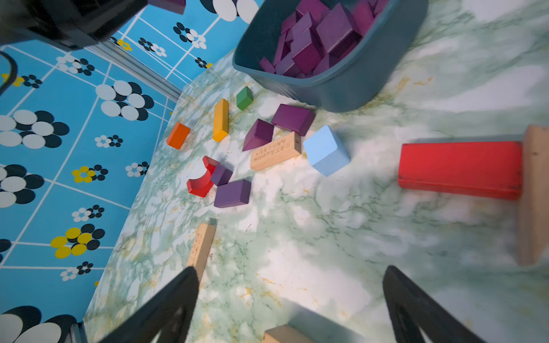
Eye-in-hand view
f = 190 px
I need to know which is nearer the camera, the spot at (260,88) or the spot at (266,243).
=> The spot at (266,243) is nearer the lens.
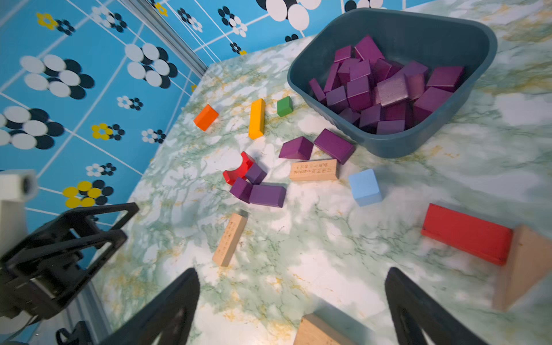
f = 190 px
I need to know which is nearer the camera, the spot at (65,197) or the spot at (212,155).
=> The spot at (212,155) is nearer the lens.
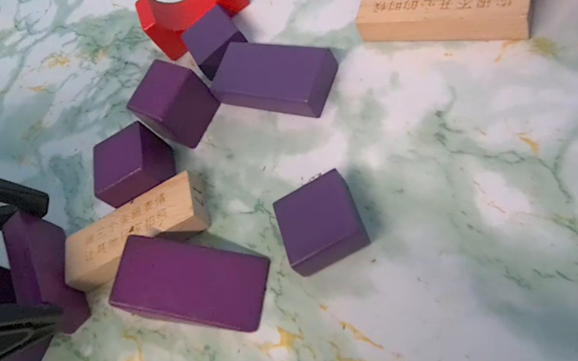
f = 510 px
I need to know which is nearer the camera, the spot at (65,64) or the spot at (248,21).
=> The spot at (248,21) is nearer the lens.
